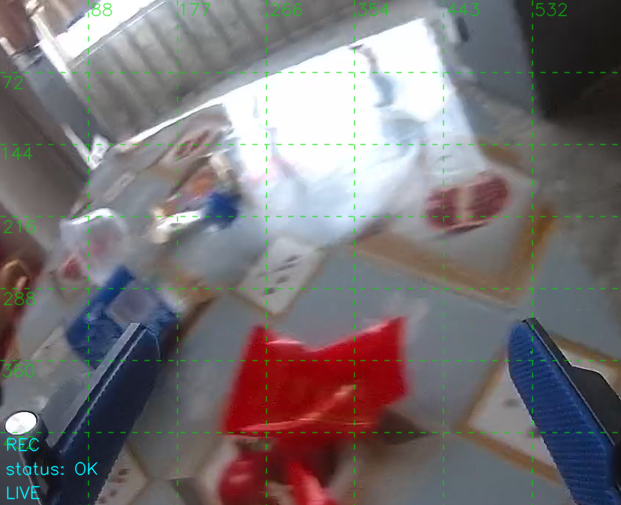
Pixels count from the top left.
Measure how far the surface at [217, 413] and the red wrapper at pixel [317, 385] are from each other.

78mm.

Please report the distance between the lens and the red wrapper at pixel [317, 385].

211mm.

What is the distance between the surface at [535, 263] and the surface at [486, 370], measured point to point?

65mm.

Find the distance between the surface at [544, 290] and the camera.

203mm.

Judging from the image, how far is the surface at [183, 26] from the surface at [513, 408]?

2357mm.

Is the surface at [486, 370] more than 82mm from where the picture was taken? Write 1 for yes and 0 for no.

1

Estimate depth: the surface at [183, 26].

2051mm.

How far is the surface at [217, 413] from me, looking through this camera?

252mm.

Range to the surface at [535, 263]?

215mm.

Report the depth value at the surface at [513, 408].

173mm.

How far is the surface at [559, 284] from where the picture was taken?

200mm.

